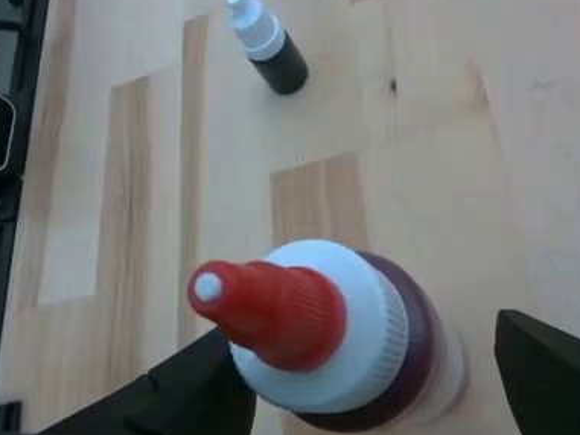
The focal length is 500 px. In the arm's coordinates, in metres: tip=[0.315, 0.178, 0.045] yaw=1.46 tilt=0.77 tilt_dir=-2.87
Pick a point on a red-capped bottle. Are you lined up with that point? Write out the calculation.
Red-capped bottle: pixel (329, 344)
Going straight down, the gripper lands at: (379, 327)
Offset right in the picture: about 0.000 m
Offset up in the picture: about -0.008 m
Picture right, in the arm's axes = (cos(yaw), sin(yaw)) = (cos(1.46), sin(1.46)) = (0.111, 0.994)
Picture up, in the arm's axes = (-sin(yaw), cos(yaw)) = (-0.994, 0.111)
Move = offset right * picture right + offset up * picture up = 0.000 * (0.111, 0.994) + (-0.008) * (-0.994, 0.111) = (0.008, -0.001) m
Goal = tip + move = (0.315, 0.178) + (0.008, -0.001) = (0.323, 0.177) m
Length of the move = sqrt(0.008^2 + (-0.001)^2) = 0.008 m
Lined up (within 0.02 m)? 0.008 < 0.02, so yes
